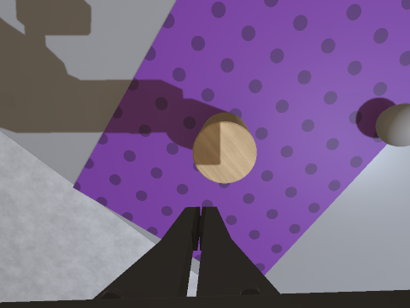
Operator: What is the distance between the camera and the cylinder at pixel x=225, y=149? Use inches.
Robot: 6.8 inches
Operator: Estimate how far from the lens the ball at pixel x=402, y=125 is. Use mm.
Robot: 185 millimetres
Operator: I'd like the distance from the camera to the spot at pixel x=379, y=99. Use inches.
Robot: 8.4 inches
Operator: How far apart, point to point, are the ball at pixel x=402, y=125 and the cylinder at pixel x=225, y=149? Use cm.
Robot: 15.7 centimetres
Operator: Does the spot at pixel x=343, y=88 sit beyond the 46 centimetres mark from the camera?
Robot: No
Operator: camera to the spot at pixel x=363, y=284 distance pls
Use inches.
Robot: 10.9 inches
